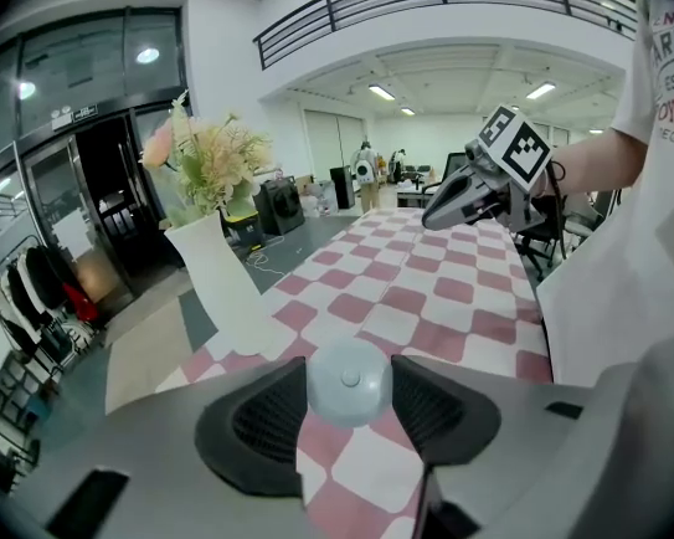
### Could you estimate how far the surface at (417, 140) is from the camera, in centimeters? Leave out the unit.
480.9

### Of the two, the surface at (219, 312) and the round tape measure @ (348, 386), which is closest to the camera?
round tape measure @ (348, 386)

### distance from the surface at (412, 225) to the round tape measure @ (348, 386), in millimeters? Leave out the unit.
648

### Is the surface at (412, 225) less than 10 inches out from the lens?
no

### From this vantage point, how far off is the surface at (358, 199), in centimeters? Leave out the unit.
433.4

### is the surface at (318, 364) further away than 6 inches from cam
no

